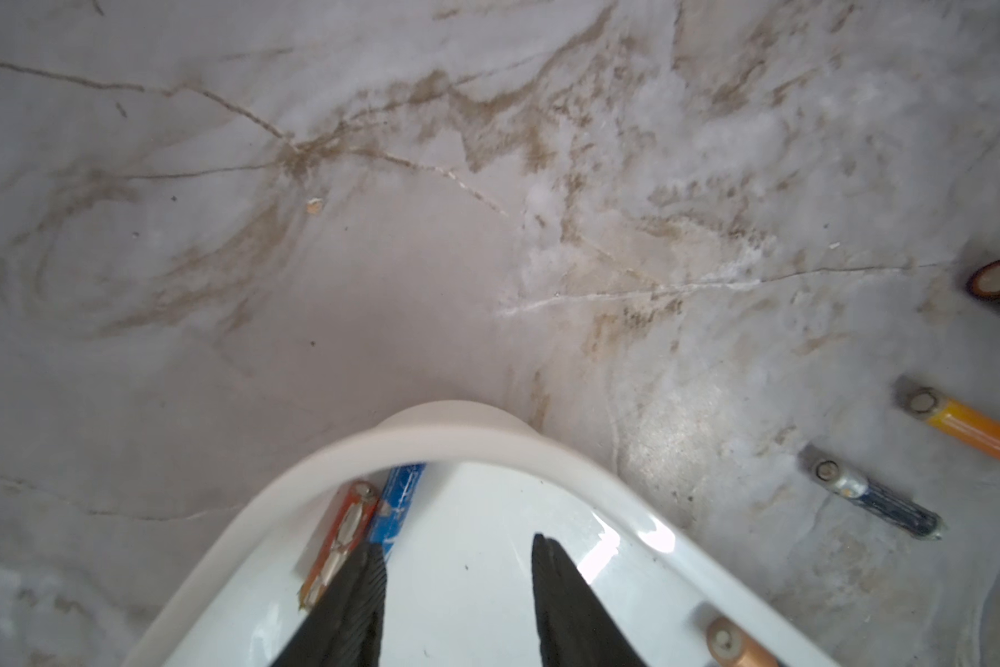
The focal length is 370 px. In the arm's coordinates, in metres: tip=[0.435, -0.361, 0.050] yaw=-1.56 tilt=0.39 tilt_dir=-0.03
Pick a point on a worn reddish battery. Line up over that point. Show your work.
Worn reddish battery: at (346, 533)
Going straight down, the gripper lands at: (459, 496)
Gap right in the picture ≈ -0.039 m
Gap up in the picture ≈ -0.012 m
Picture right, in the arm's axes = (cos(yaw), sin(yaw)) = (cos(-1.56), sin(-1.56)) = (0.011, -1.000)
Picture up, in the arm's axes = (-sin(yaw), cos(yaw)) = (1.000, 0.011)
Move = gap right × picture right + gap up × picture up = -0.039 × (0.011, -1.000) + (-0.012) × (1.000, 0.011) = (-0.012, 0.039) m
New position = tip + move = (0.435, -0.361) + (-0.012, 0.039) = (0.423, -0.322) m
Length of the move = √((-0.012)² + 0.039²) = 0.041 m
Lined up before the move (within 0.02 m)? 0.041 ≥ 0.02, so no
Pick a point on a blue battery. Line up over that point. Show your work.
Blue battery: at (394, 506)
Going straight down, the gripper lands at: (459, 496)
Gap right in the picture ≈ -0.022 m
Gap up in the picture ≈ -0.001 m
Picture right, in the arm's axes = (cos(yaw), sin(yaw)) = (cos(-1.56), sin(-1.56)) = (0.011, -1.000)
Picture up, in the arm's axes = (-sin(yaw), cos(yaw)) = (1.000, 0.011)
Move = gap right × picture right + gap up × picture up = -0.022 × (0.011, -1.000) + (-0.001) × (1.000, 0.011) = (-0.001, 0.022) m
New position = tip + move = (0.435, -0.361) + (-0.001, 0.022) = (0.434, -0.339) m
Length of the move = √((-0.001)² + 0.022²) = 0.022 m
Lined up before the move (within 0.02 m)? 0.022 ≥ 0.02, so no
